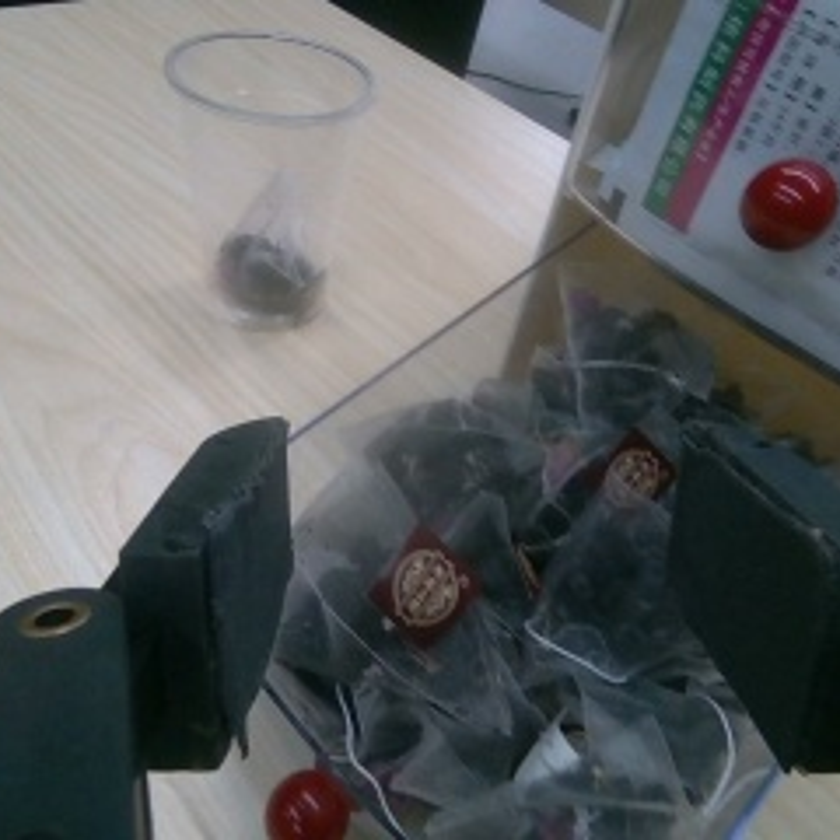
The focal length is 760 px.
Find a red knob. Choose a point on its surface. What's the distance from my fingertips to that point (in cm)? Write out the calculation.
Where the fingertips would meet: pixel (471, 478), depth ~ 11.2 cm
Red knob: pixel (792, 197), depth ~ 14.3 cm
Forward = object depth - fingertip depth = 14.3 - 11.2 = 3.1 cm
Right of the fingertips ~ 6.3 cm
Down from the fingertips ~ -5.1 cm
Total distance = sqrt(forward**2 + right**2 + down**2) = sqrt(3.1**2 + 6.3**2 + (-5.1)**2) = 8.7 cm
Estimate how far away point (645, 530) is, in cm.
19.1
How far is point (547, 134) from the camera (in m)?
0.477
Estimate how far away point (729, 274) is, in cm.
17.1
